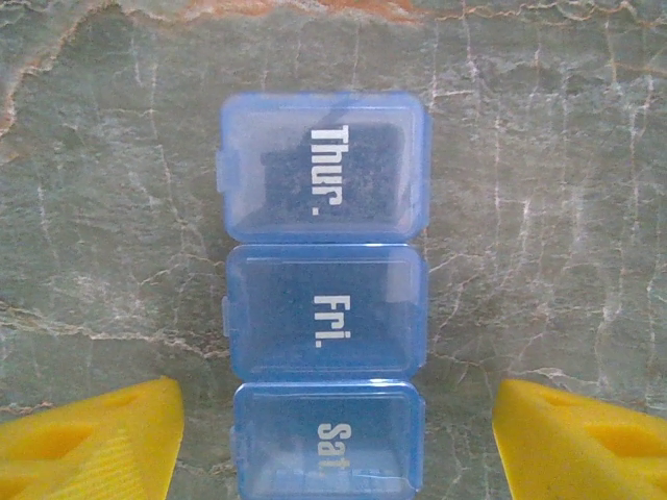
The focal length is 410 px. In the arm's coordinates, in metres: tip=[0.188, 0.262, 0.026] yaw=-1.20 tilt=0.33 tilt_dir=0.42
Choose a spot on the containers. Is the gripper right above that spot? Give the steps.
Containers: at (323, 313)
Where the gripper would land: (339, 399)
Offset right in the picture ≈ -0.003 m
Offset up in the picture ≈ 0.022 m
Picture right, in the arm's axes = (cos(yaw), sin(yaw)) = (cos(-1.20), sin(-1.20)) = (0.362, -0.932)
Picture up, in the arm's axes = (-sin(yaw), cos(yaw)) = (0.932, 0.362)
Move = offset right × picture right + offset up × picture up = -0.003 × (0.362, -0.932) + 0.022 × (0.932, 0.362) = (0.019, 0.011) m
New position = tip + move = (0.188, 0.262) + (0.019, 0.011) = (0.207, 0.273) m
Distance to move = √(0.019² + 0.011²) = 0.022 m
Lined up (within 0.02 m)? 0.022 ≥ 0.02, so no
